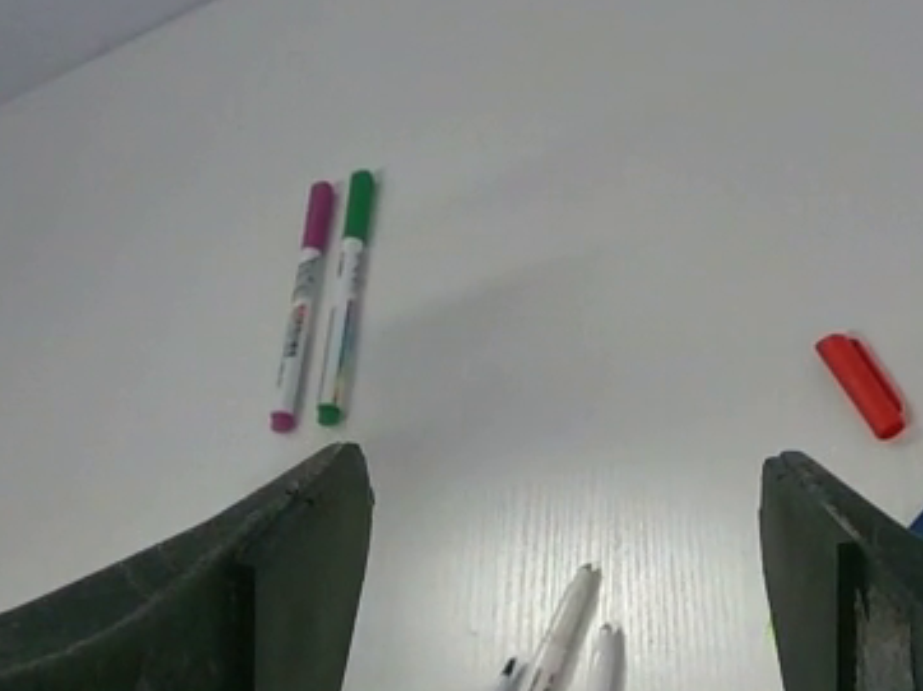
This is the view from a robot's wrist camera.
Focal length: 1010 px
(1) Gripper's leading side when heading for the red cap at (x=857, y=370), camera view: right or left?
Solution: right
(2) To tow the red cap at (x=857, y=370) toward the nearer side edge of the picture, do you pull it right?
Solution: yes
